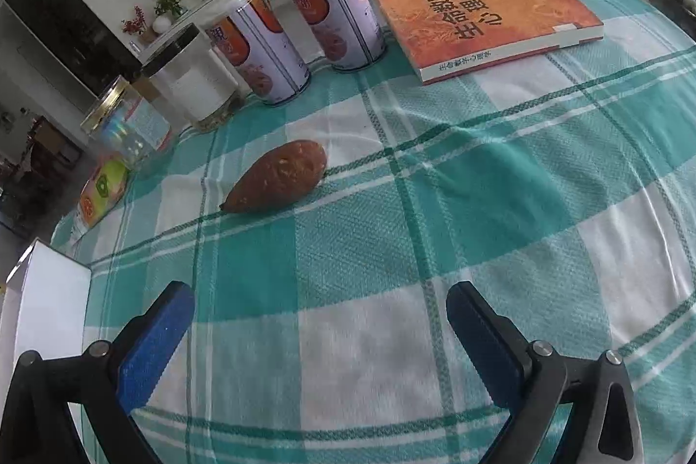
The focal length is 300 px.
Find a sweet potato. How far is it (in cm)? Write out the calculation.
Pixel: (278, 176)
Edge pixels: (261, 156), (287, 207)
Size in pixels = sqrt((287 - 261)**2 + (207 - 156)**2) = 57 px
Real size ~ 3.9 cm
Depth = focal length * real size / size in pixels = 300 * 3.9 / 57 = 20.5 cm
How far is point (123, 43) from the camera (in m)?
2.20
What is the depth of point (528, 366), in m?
0.06
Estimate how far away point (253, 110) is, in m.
0.32
